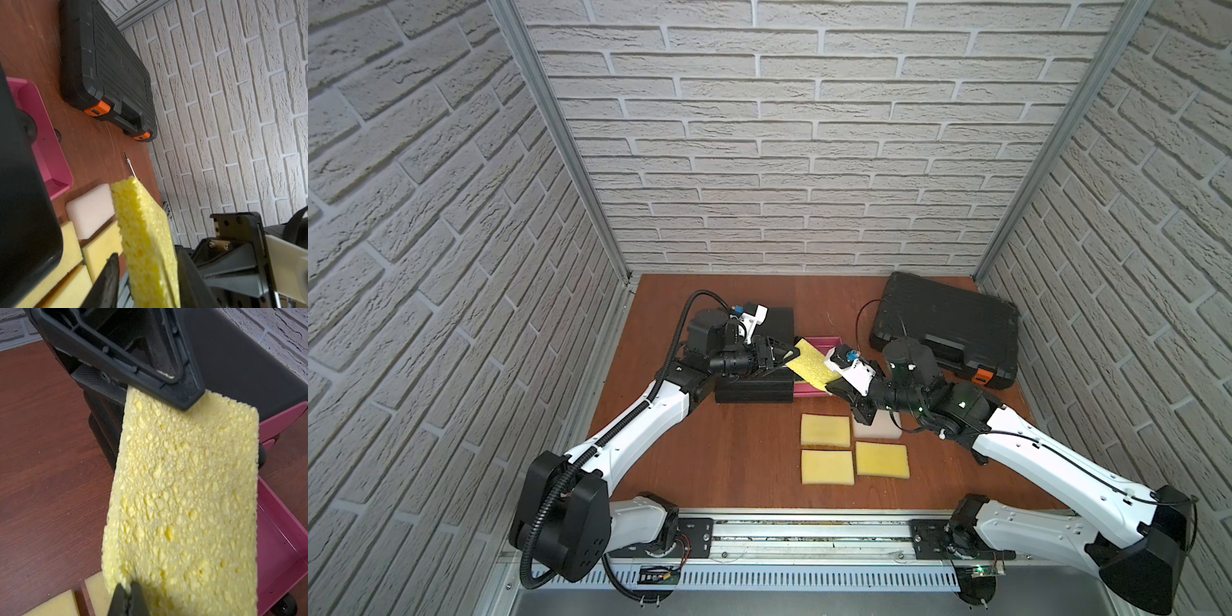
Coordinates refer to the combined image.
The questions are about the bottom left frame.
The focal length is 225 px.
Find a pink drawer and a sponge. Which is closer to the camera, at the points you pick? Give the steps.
Pink drawer: pixel (285, 542), depth: about 33.1 cm
Sponge: pixel (184, 512), depth: about 10.3 cm
Depths: 10.3 < 33.1
Answer: sponge
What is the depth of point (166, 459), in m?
0.110
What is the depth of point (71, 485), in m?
0.360
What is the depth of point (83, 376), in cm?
14.3
